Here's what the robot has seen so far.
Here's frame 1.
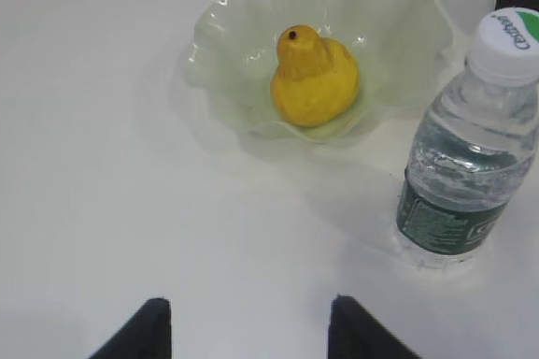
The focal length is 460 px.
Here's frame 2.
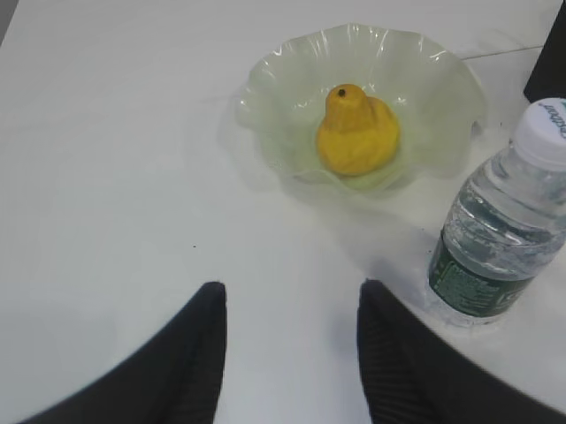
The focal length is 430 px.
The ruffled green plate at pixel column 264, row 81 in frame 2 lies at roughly 435 millimetres from the camera.
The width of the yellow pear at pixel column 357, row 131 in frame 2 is 71 millimetres.
